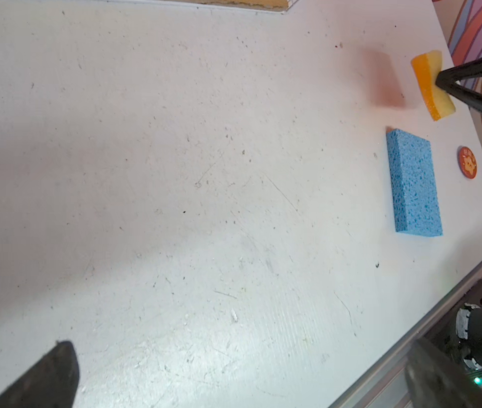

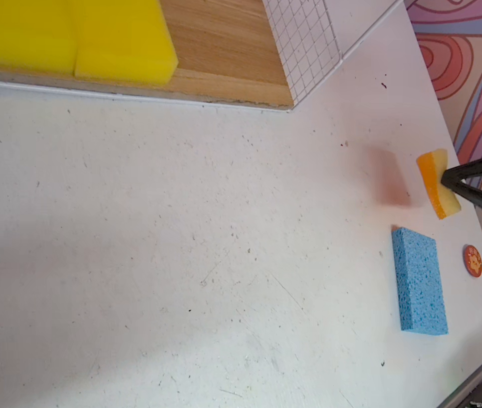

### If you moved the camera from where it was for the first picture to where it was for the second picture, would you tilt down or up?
Up.

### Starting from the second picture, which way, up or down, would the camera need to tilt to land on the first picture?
Down.

